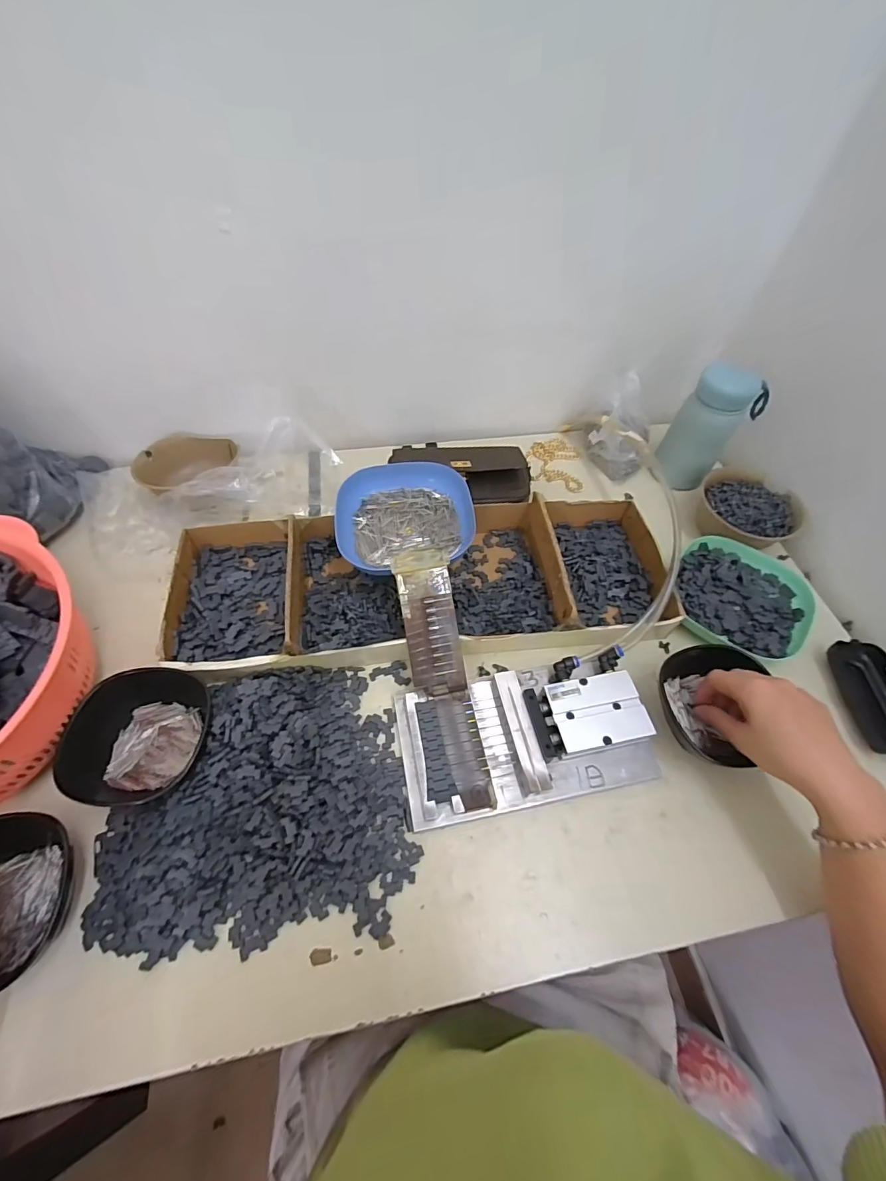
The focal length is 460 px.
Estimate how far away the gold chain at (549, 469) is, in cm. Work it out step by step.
Edge pixels: (526, 458), (581, 458)
Actual size ~ 7.6 cm
Apparent size = 581 - 526 = 55 px
Depth = focal length * actual size / apparent size = 460 * 7.6 / 55 = 63.6 cm
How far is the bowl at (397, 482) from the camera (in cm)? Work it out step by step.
Edge pixels: (334, 518), (476, 518)
Actual size ~ 15.3 cm
Apparent size = 476 - 334 = 142 px
Depth = focal length * actual size / apparent size = 460 * 15.3 / 142 = 49.6 cm
